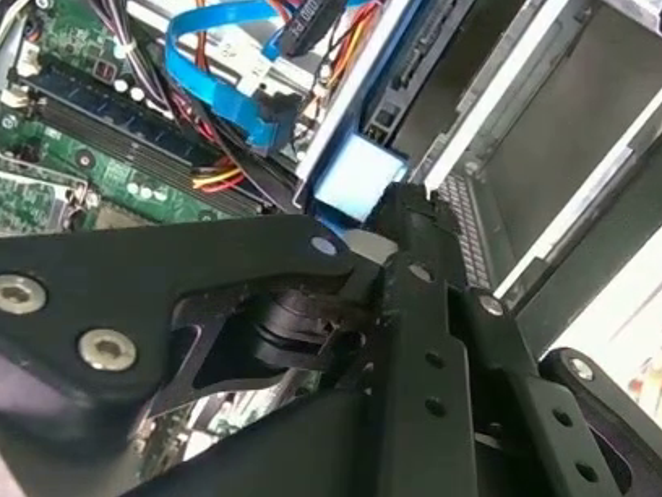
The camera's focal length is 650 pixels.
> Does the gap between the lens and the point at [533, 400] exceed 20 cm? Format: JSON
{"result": false}
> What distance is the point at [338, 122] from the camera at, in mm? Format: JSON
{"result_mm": 213}
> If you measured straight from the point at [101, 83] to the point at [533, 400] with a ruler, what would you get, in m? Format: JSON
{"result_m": 0.312}
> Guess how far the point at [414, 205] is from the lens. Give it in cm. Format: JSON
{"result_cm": 15.4}
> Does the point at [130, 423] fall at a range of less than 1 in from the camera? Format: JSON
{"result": false}
